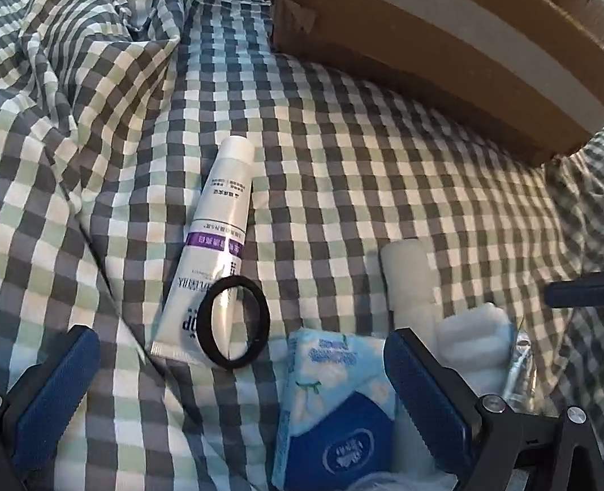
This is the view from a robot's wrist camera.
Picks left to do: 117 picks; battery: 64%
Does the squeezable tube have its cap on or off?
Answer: The tube has its white cap on.
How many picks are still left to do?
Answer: There are 117 picks left to do.
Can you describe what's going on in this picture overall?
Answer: A few small items lie on rumpled checkered fabric, including a white tube with a purple band, a black ring and a blue and white packet. Some whitish objects sit beside the packet, and part of a brown cardboard box is at the top. Two dark blue gripper fingers reach in from the bottom.
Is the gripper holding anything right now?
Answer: No, there is nothing held between its fingers.
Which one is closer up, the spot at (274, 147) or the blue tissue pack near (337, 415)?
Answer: The blue tissue pack near (337, 415), by the look of it.
